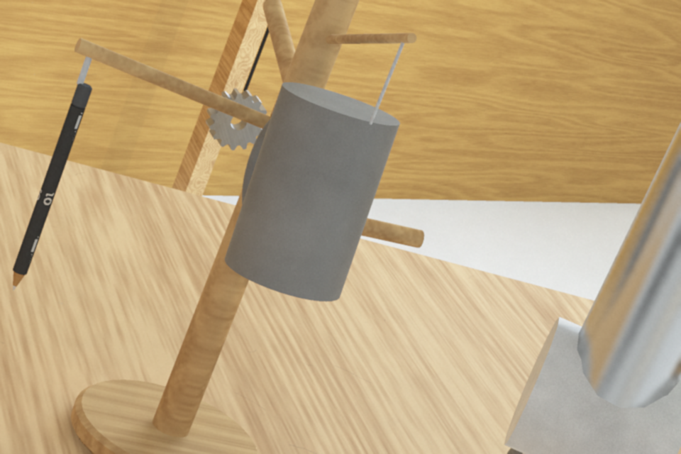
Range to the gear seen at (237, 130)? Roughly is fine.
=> 1.11 metres.
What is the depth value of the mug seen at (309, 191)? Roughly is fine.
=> 0.93 metres.
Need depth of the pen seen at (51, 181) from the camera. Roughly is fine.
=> 1.00 metres.
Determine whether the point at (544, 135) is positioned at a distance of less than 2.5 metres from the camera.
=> No.
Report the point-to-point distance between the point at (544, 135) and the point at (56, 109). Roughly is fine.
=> 2.01 metres.
